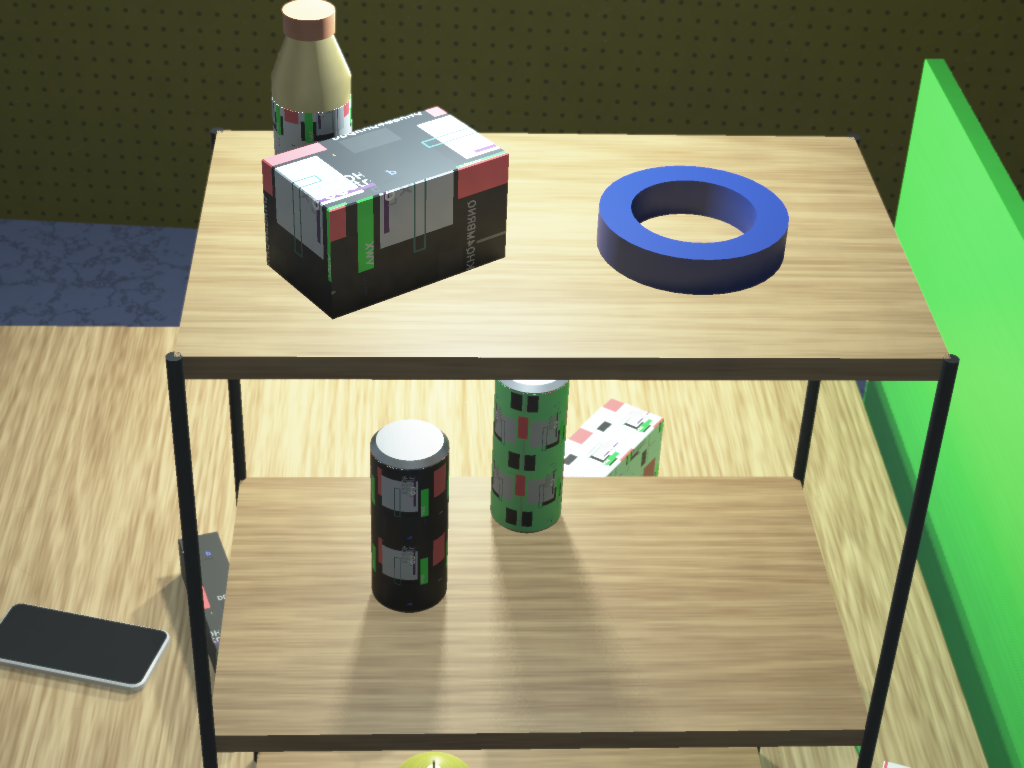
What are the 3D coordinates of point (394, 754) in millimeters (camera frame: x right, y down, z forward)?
(-101, 317, 1525)

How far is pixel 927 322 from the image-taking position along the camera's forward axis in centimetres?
102.6

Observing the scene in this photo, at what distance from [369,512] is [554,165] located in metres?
0.319

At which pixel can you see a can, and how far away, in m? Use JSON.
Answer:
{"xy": [409, 515], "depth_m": 1.185}

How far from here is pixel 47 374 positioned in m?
1.993

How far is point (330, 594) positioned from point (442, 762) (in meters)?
0.242

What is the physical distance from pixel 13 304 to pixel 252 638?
2.648 meters

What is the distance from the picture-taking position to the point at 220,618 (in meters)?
1.614

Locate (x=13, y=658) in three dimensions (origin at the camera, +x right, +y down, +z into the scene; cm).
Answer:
(-45.2, 24.9, 161.3)

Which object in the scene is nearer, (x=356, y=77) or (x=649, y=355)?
(x=649, y=355)

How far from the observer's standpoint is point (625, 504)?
4.420 ft

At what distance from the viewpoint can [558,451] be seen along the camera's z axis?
4.197 ft

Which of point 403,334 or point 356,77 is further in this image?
point 356,77

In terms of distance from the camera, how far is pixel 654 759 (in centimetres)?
153.1

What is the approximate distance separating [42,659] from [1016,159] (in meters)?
2.745

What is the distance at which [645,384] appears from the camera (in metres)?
2.018

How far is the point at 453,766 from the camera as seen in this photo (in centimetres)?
142.3

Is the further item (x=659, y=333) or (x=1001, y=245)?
(x=1001, y=245)
